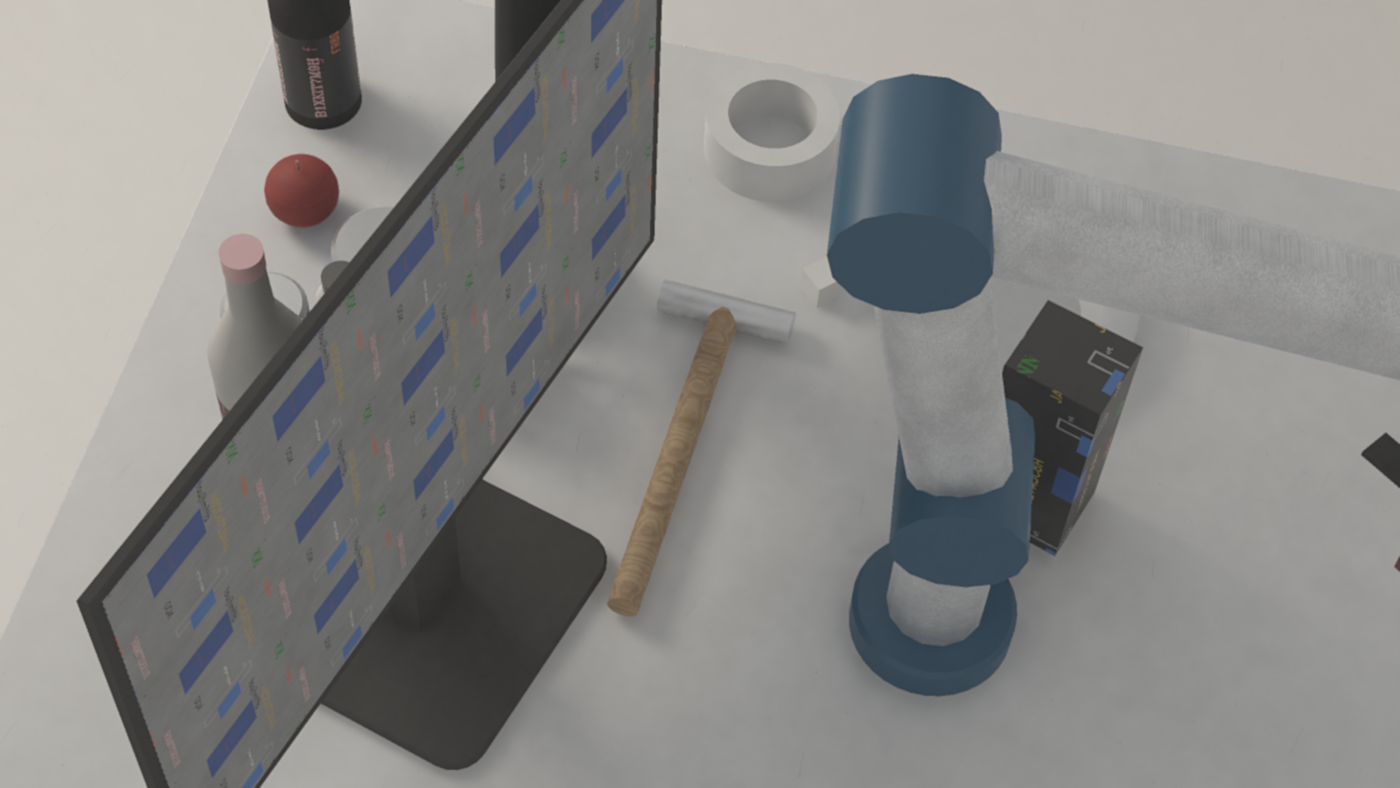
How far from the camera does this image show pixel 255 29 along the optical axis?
9.934ft

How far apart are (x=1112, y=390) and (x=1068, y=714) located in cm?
25.4

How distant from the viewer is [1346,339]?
1389 mm

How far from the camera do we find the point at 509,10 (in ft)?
5.628

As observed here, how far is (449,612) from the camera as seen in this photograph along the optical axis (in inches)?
70.17

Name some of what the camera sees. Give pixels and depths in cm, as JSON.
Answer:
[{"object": "monitor", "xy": [399, 448], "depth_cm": 153.4}]

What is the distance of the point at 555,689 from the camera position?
1.761 meters

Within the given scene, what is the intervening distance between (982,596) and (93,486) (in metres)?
0.687

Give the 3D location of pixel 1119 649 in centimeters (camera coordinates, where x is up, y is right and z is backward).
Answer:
(-19.2, 31.6, -179.6)

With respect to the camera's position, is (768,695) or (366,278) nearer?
(366,278)

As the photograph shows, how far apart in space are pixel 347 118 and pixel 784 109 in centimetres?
37.6

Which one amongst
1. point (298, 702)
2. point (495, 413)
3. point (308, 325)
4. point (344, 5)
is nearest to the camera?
point (308, 325)

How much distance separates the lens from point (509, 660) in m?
1.762

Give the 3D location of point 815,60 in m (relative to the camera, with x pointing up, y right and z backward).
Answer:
(0.424, 0.147, -3.032)

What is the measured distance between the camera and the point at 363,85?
2076 mm

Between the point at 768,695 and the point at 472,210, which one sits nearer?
the point at 472,210

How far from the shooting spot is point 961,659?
5.734 feet

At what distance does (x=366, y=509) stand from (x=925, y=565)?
0.383 m
